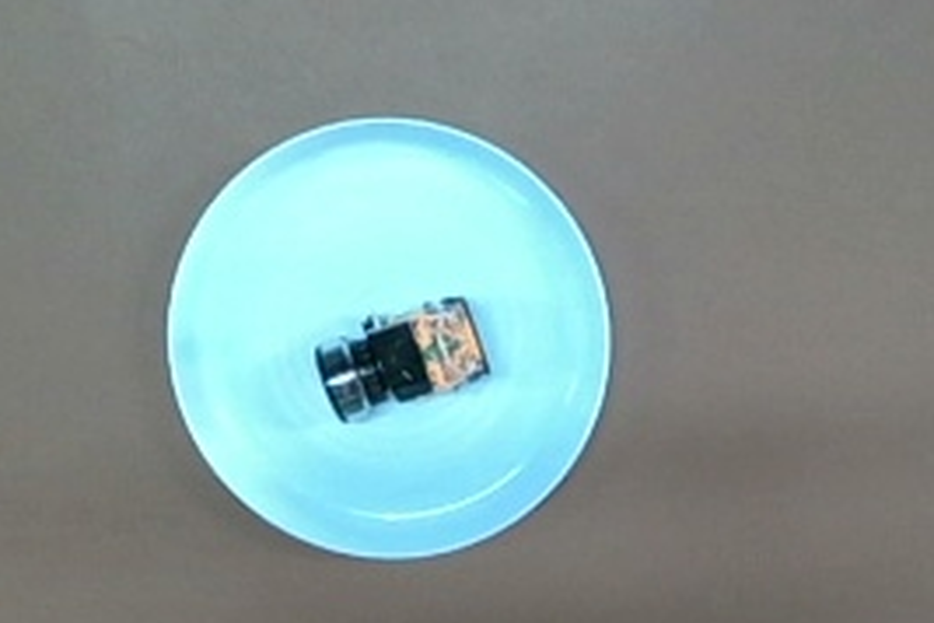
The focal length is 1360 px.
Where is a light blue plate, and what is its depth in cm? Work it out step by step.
Pixel: (358, 218)
Endpoints: (390, 120), (390, 558)
Apparent size = 558 - 120 = 438 px
Real size ≈ 18.4 cm
Distance = focal length × real size / apparent size = 1360 × 18.4 / 438 = 57.1 cm
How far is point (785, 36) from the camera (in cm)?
55.6
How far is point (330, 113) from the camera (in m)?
0.56
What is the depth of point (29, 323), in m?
0.58
